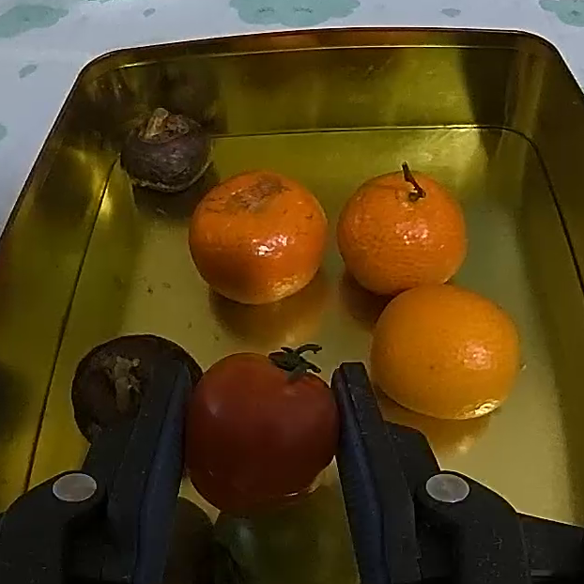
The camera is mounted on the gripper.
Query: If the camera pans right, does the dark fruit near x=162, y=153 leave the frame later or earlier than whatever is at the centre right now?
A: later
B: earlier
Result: B
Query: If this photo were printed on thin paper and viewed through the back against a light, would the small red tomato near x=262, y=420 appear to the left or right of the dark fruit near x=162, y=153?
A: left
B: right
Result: A
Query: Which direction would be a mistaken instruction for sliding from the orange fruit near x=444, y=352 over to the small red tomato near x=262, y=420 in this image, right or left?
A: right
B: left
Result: A
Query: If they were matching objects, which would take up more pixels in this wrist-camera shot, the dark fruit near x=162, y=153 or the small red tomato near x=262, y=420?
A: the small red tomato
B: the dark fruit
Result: A
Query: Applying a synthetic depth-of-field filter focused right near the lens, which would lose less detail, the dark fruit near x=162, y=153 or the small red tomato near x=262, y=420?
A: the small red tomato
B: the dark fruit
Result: A
